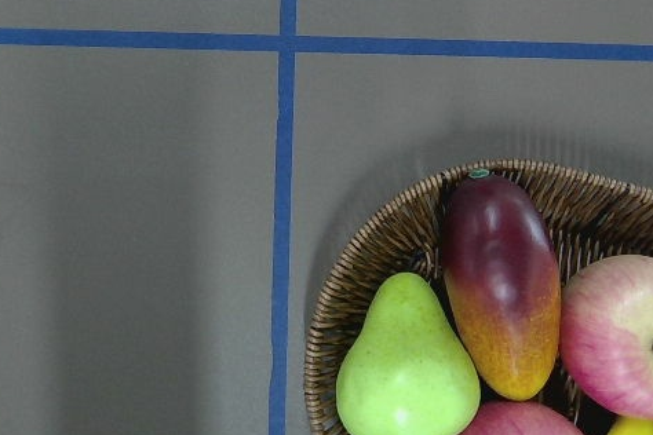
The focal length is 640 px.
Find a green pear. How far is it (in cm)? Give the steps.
Pixel: (407, 375)
Edge pixels: (337, 403), (456, 337)
Size in pixels = √((456 − 337)² + (403 − 337)²) = 136 px
Actual size ≈ 7.1 cm
Distance = focal length × actual size / size in pixels = 640 × 7.1 / 136 = 33.4 cm
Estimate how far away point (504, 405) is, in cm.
33.6
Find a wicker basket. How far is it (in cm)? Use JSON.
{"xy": [374, 256], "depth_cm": 36.4}
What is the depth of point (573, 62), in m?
0.398
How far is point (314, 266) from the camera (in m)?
0.389
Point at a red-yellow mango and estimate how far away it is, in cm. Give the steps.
Pixel: (500, 285)
Edge pixels: (478, 176), (530, 399)
Size in pixels = √((530 − 478)² + (399 − 176)²) = 229 px
Actual size ≈ 11.8 cm
Distance = focal length × actual size / size in pixels = 640 × 11.8 / 229 = 33.0 cm
